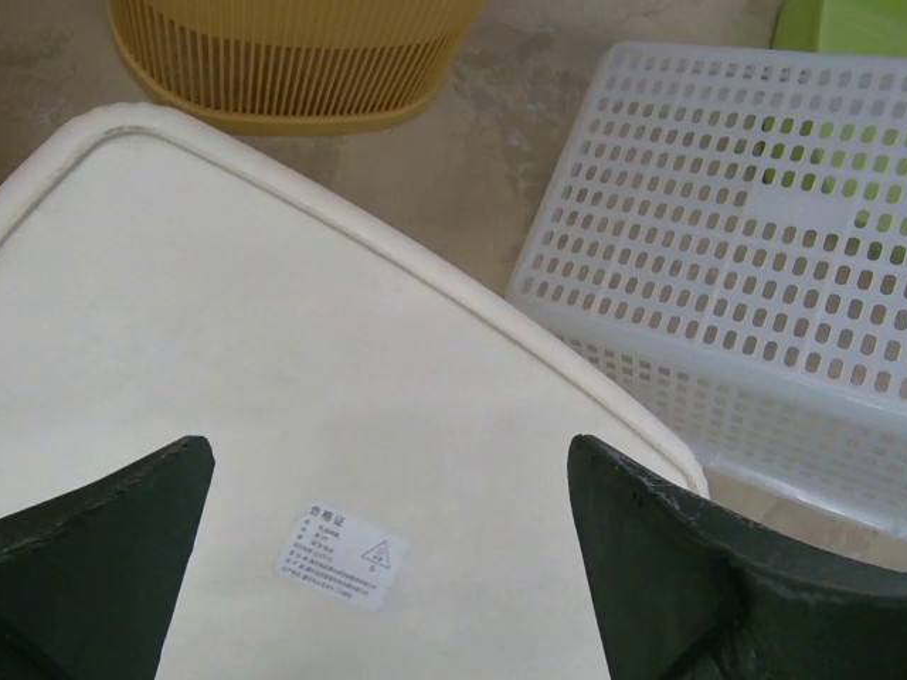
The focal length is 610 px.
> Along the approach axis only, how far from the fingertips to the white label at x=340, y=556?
0.7 in
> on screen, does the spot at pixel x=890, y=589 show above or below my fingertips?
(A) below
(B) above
A
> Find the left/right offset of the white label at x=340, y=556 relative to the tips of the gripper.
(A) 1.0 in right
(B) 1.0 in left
B
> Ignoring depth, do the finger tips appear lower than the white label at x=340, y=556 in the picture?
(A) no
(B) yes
A
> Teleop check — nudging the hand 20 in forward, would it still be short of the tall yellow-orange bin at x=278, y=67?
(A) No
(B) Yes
A
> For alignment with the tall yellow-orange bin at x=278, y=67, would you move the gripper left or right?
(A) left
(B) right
A
